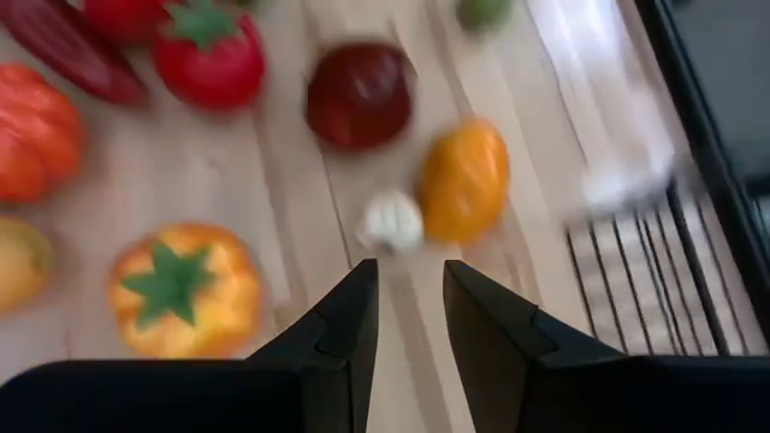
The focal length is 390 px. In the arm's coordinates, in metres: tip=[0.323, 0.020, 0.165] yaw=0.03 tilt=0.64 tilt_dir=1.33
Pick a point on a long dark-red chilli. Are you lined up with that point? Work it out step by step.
Long dark-red chilli: at (46, 25)
Where the gripper would land, going straight down: (350, 299)
Offset right in the picture: about -0.191 m
Offset up in the picture: about 0.157 m
Picture right, in the arm's axes = (cos(yaw), sin(yaw)) = (cos(0.03), sin(0.03)) = (1.000, 0.030)
Picture up, in the arm's axes = (-sin(yaw), cos(yaw)) = (-0.030, 1.000)
Move = offset right * picture right + offset up * picture up = -0.191 * (1.000, 0.030) + 0.157 * (-0.030, 1.000) = (-0.196, 0.151) m
Goal = tip + move = (0.323, 0.020) + (-0.196, 0.151) = (0.127, 0.171) m
Distance to move = sqrt((-0.196)^2 + 0.151^2) = 0.247 m
Lined up (within 0.02 m)? 0.247 >= 0.02, so no
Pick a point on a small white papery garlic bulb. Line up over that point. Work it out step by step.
Small white papery garlic bulb: at (391, 224)
Where the gripper would land, going straight down: (350, 299)
Offset right in the picture: about 0.021 m
Offset up in the picture: about 0.046 m
Picture right, in the arm's axes = (cos(yaw), sin(yaw)) = (cos(0.03), sin(0.03)) = (1.000, 0.030)
Picture up, in the arm's axes = (-sin(yaw), cos(yaw)) = (-0.030, 1.000)
Move = offset right * picture right + offset up * picture up = 0.021 * (1.000, 0.030) + 0.046 * (-0.030, 1.000) = (0.020, 0.047) m
Goal = tip + move = (0.323, 0.020) + (0.020, 0.047) = (0.343, 0.067) m
Distance to move = sqrt(0.020^2 + 0.047^2) = 0.051 m
Lined up before moving (within 0.02 m)? 0.051 >= 0.02, so no
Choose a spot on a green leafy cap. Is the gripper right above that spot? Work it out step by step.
Green leafy cap: at (177, 277)
Where the gripper would land, going straight down: (350, 299)
Offset right in the picture: about -0.096 m
Offset up in the picture: about 0.009 m
Picture right, in the arm's axes = (cos(yaw), sin(yaw)) = (cos(0.03), sin(0.03)) = (1.000, 0.030)
Picture up, in the arm's axes = (-sin(yaw), cos(yaw)) = (-0.030, 1.000)
Move = offset right * picture right + offset up * picture up = -0.096 * (1.000, 0.030) + 0.009 * (-0.030, 1.000) = (-0.096, 0.006) m
Goal = tip + move = (0.323, 0.020) + (-0.096, 0.006) = (0.227, 0.026) m
Distance to move = sqrt((-0.096)^2 + 0.006^2) = 0.096 m
Lined up (within 0.02 m)? 0.096 >= 0.02, so no
